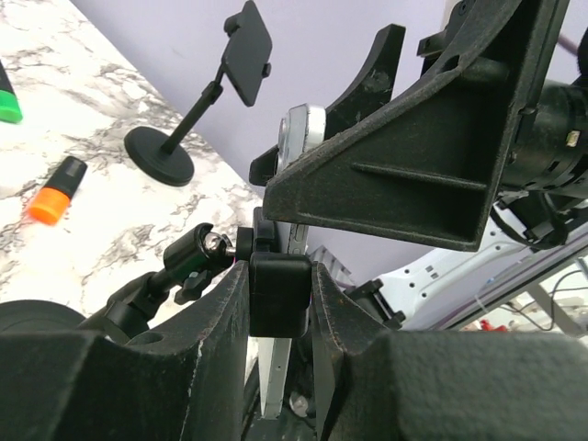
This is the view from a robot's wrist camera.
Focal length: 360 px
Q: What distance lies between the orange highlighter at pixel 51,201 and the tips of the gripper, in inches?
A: roughly 12.2 in
